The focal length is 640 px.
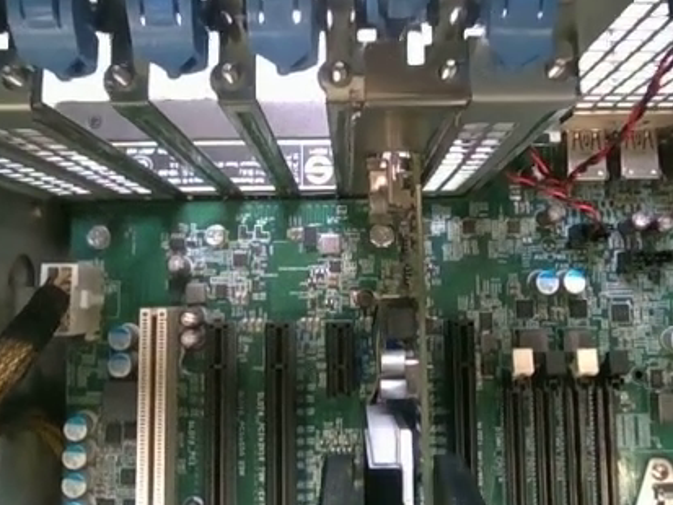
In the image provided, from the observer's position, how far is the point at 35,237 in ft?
0.72

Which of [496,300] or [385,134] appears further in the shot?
[496,300]

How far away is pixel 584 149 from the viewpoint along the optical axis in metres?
0.21

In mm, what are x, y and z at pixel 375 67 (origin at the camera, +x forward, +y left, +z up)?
(119, -7, 35)

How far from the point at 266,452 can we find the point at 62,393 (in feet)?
0.24

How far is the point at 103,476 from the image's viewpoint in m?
0.22

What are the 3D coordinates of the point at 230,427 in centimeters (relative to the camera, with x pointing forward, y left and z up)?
(22.1, 3.6, -6.0)

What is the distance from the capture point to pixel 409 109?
0.12m

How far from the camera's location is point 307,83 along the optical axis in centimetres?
12.2

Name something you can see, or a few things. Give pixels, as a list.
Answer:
- flat black gpu (390,385)

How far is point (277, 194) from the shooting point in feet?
0.74

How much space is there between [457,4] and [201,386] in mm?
158

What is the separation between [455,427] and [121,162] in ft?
0.45

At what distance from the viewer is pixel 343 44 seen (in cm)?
11.8

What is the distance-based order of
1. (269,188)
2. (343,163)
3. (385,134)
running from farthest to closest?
(269,188)
(343,163)
(385,134)

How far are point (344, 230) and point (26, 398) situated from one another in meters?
0.12

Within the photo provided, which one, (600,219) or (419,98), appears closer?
(419,98)

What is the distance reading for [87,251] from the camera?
0.752 ft
